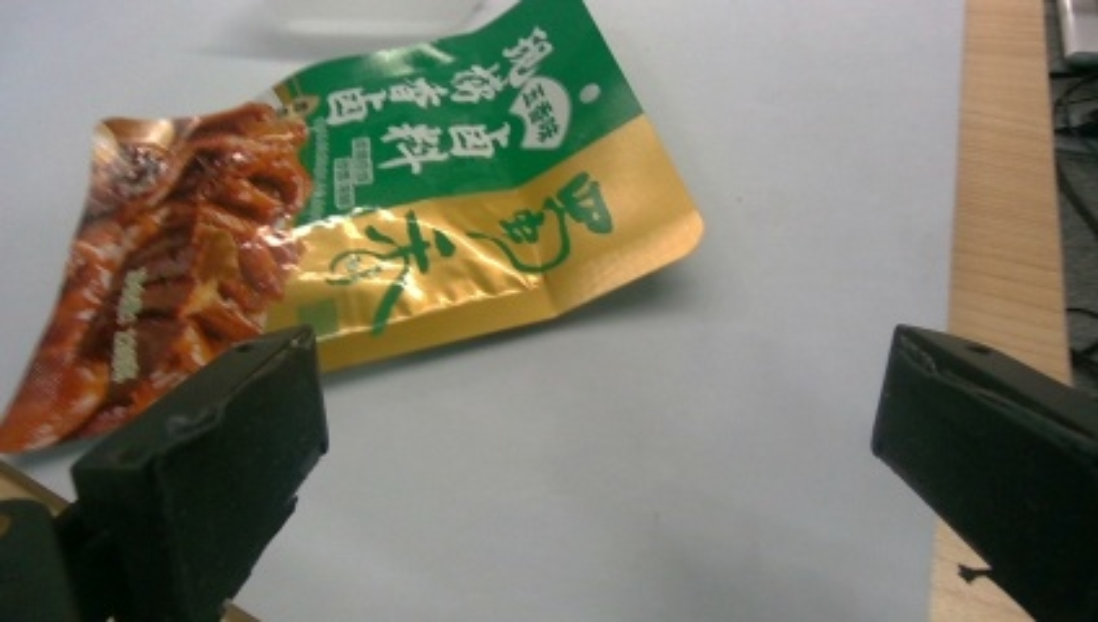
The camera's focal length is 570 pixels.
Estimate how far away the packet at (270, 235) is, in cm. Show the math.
Actual span ≈ 23.0 cm
Endpoints: (59, 296), (652, 126)
Apparent span = √((652 − 59)² + (296 − 126)²) = 617 px
Distance = focal length × actual span ÷ apparent span = 570 × 23.0 ÷ 617 = 21.2 cm
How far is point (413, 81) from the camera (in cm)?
25.1
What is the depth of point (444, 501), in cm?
15.8
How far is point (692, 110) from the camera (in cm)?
24.1
